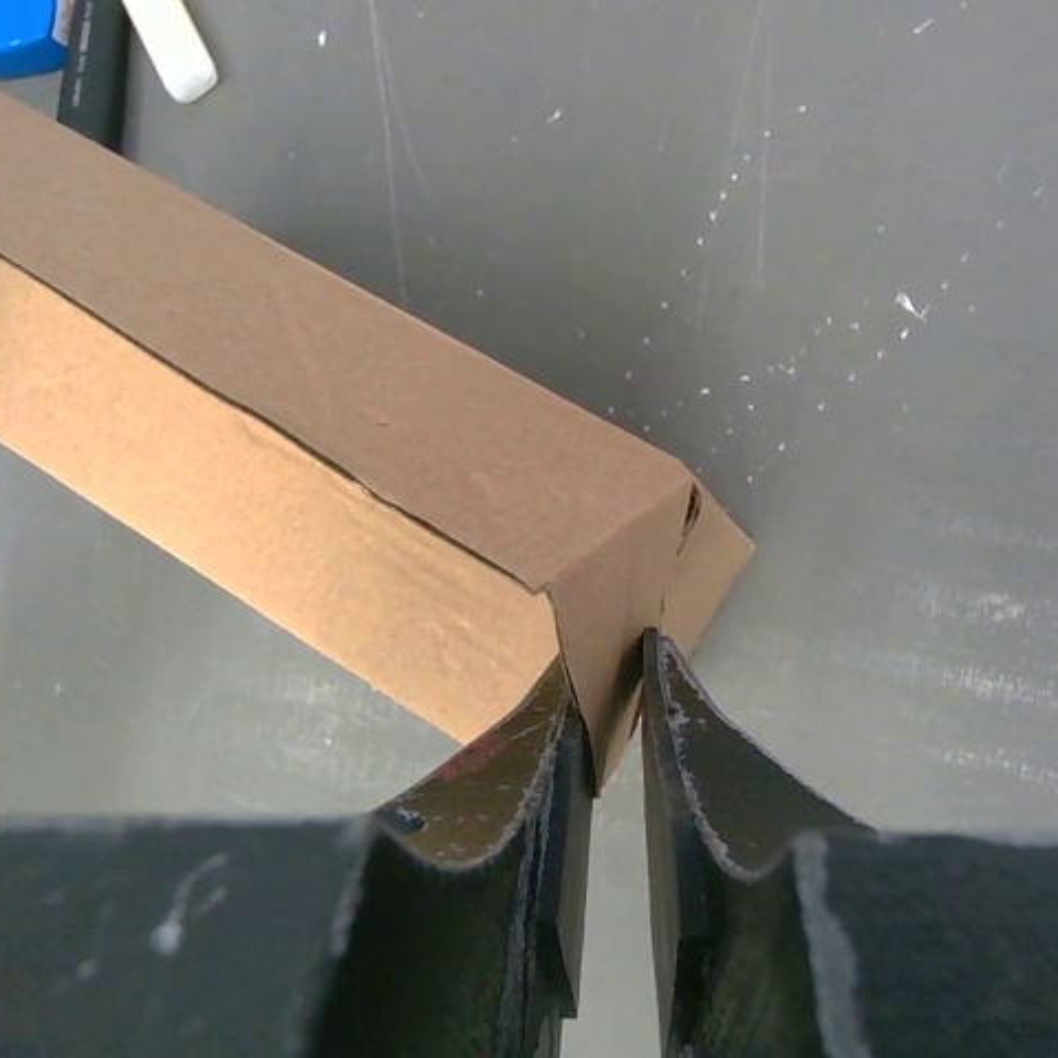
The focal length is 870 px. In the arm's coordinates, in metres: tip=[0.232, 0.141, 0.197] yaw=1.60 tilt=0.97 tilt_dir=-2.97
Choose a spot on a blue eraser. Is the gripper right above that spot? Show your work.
Blue eraser: at (7, 38)
Spot straight below the gripper: (721, 628)
Error right in the image ≈ -0.308 m
Error up in the image ≈ 0.252 m
Image right, in the arm's axes = (cos(yaw), sin(yaw)) = (cos(1.60), sin(1.60)) = (-0.029, 1.000)
Image up, in the arm's axes = (-sin(yaw), cos(yaw)) = (-1.000, -0.029)
Move = error right × image right + error up × image up = -0.308 × (-0.029, 1.000) + 0.252 × (-1.000, -0.029) = (-0.243, -0.315) m
New position = tip + move = (0.232, 0.141) + (-0.243, -0.315) = (-0.011, -0.174) m
Length of the move = √((-0.243)² + (-0.315)²) = 0.398 m
Lined up (within 0.02 m)? 0.398 ≥ 0.02, so no
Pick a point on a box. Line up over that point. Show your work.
Box: at (452, 530)
Spot straight below the gripper: (721, 628)
Error right in the image ≈ -0.021 m
Error up in the image ≈ 0.020 m
Image right, in the arm's axes = (cos(yaw), sin(yaw)) = (cos(1.60), sin(1.60)) = (-0.029, 1.000)
Image up, in the arm's axes = (-sin(yaw), cos(yaw)) = (-1.000, -0.029)
Move = error right × image right + error up × image up = -0.021 × (-0.029, 1.000) + 0.020 × (-1.000, -0.029) = (-0.019, -0.022) m
New position = tip + move = (0.232, 0.141) + (-0.019, -0.022) = (0.213, 0.119) m
Length of the move = √((-0.019)² + (-0.022)²) = 0.029 m
Already lined up (within 0.02 m)? 0.029 ≥ 0.02, so no
